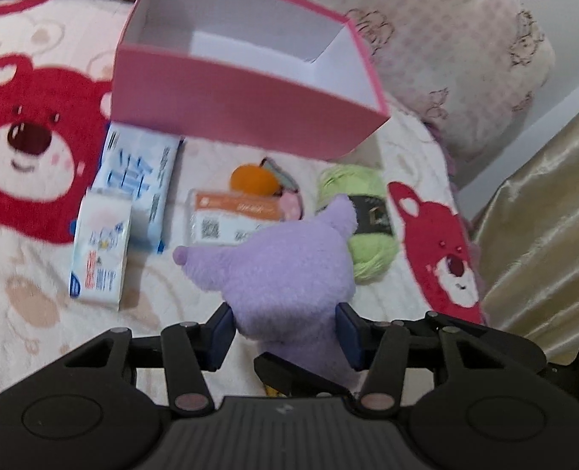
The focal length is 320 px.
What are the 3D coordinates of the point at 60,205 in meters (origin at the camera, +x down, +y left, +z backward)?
(-0.026, 0.197, -0.220)

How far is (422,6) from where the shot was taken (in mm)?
388

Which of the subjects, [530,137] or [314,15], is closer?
[314,15]

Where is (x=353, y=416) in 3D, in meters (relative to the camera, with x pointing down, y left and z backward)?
(0.037, -0.013, -0.056)

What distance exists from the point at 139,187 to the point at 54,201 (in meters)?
0.082

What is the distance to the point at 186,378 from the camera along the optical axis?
69 mm

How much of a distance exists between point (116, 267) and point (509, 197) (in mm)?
797

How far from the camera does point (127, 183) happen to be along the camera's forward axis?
24.8 cm

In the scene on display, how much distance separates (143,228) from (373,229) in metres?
0.206

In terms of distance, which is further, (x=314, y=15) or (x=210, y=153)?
(x=314, y=15)

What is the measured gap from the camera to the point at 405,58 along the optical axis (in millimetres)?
473

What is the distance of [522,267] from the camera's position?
66.5 centimetres

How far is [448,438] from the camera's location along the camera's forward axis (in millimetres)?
45

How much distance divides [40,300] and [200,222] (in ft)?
0.486

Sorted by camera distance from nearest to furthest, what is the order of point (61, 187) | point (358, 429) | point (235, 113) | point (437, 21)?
point (358, 429) → point (61, 187) → point (235, 113) → point (437, 21)

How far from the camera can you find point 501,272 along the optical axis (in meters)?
0.717

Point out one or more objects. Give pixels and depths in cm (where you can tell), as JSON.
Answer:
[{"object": "blue-and-white tissue pack", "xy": [139, 183], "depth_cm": 25.5}, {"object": "smaller white wipes pack", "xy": [101, 246], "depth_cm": 20.3}, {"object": "purple plush toy", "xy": [292, 272], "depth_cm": 14.5}, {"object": "pink box", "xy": [237, 98], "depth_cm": 27.0}, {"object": "bear-print blanket", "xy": [4, 297]}, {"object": "orange label", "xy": [233, 221], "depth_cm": 26.9}]

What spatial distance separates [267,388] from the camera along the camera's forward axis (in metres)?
0.242
